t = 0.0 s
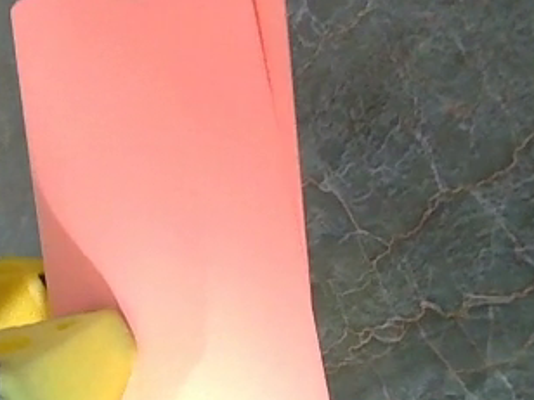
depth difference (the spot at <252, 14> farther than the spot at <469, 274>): 0.032m
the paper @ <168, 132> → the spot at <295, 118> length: 0.036m
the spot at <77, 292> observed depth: 0.186m
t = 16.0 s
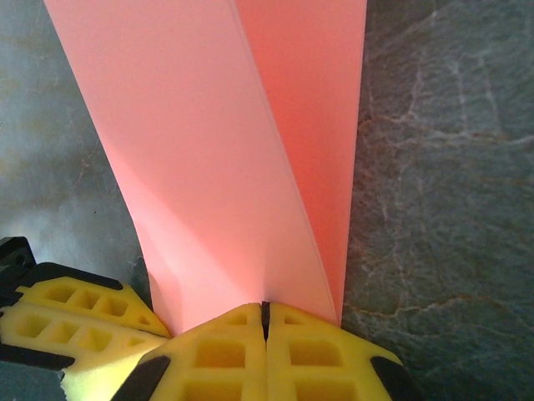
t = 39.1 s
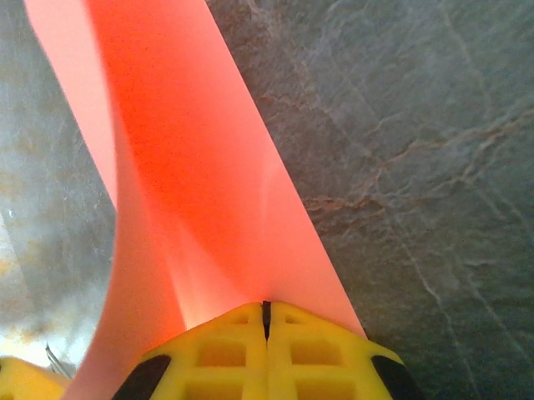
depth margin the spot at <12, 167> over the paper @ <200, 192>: 0.244m
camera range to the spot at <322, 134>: 0.067m
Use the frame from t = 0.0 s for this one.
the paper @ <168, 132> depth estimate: 0.169m
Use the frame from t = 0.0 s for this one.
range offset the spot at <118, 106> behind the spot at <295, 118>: 0.026m
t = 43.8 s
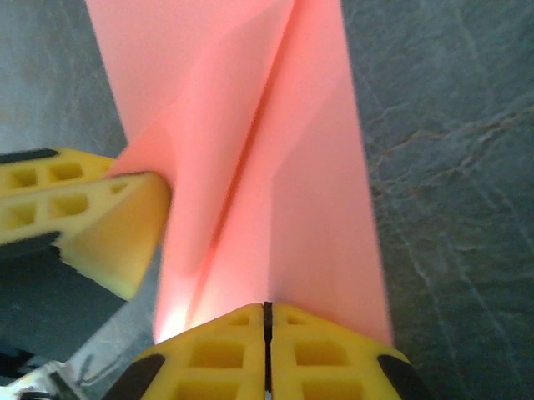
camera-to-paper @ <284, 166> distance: 0.078m
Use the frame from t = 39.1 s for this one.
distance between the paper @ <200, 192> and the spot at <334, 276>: 0.049m
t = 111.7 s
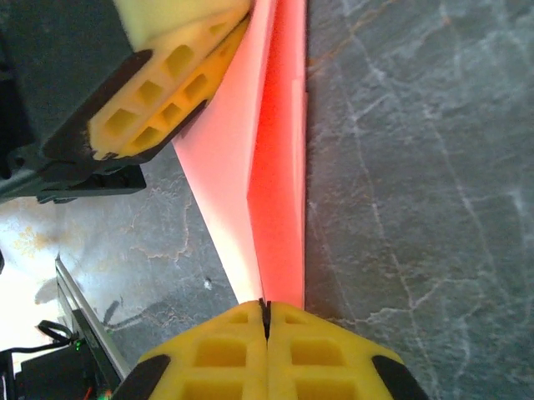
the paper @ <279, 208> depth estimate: 0.098m
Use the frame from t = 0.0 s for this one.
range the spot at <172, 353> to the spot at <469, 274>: 0.083m
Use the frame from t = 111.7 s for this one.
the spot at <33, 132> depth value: 0.078m
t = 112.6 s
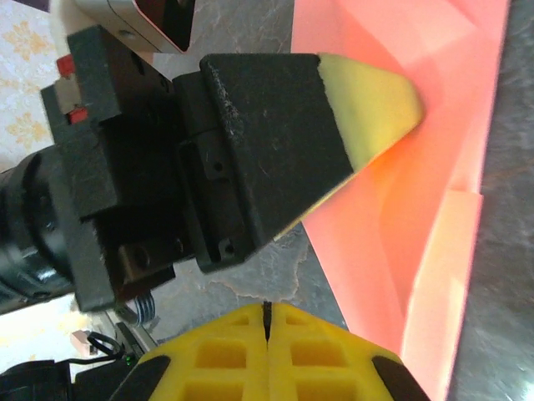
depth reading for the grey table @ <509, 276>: 0.095m
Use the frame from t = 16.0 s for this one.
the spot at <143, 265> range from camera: 0.155m
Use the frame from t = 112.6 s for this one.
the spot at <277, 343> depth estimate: 0.069m
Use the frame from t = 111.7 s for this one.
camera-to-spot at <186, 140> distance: 0.135m
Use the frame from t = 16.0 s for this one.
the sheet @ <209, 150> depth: 0.097m
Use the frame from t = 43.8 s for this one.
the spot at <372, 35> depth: 0.058m
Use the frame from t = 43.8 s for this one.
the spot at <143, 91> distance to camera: 0.113m
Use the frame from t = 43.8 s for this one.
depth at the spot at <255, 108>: 0.079m
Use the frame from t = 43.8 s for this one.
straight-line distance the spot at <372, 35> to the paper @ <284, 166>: 0.033m
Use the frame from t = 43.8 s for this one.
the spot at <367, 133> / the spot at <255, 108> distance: 0.028m
